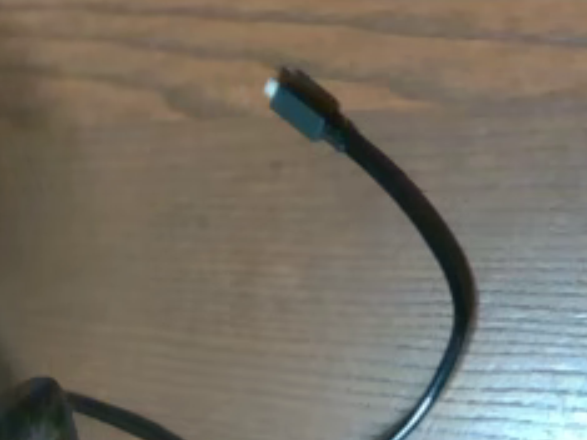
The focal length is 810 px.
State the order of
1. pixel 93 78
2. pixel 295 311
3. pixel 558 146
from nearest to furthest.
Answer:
pixel 558 146
pixel 295 311
pixel 93 78

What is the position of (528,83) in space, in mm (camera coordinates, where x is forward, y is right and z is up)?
(233, 70, 41)

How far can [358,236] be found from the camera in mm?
270

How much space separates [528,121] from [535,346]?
2.69 inches

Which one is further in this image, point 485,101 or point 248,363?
point 248,363

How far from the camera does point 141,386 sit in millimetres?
329

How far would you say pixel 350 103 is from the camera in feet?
0.877

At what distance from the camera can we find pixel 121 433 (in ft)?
1.106

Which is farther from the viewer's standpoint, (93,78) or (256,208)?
(93,78)

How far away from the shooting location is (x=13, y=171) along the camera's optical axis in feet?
1.167

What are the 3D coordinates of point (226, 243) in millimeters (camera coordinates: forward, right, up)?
(301, -22, -8)

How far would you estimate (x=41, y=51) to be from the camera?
341 mm

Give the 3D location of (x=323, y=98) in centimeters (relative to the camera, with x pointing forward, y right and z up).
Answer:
(27.1, 1.1, 4.0)

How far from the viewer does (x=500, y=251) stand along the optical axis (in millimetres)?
243

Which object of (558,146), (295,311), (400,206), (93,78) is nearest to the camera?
(558,146)

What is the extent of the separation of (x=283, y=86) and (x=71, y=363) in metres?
0.149

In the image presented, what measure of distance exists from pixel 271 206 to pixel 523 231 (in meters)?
0.091

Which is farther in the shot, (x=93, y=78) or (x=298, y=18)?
(x=93, y=78)

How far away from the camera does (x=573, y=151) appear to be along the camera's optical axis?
22.7 cm

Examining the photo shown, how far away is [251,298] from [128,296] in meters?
0.056

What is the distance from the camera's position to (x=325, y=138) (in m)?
0.269

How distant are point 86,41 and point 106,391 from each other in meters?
0.135

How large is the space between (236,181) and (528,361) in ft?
0.392
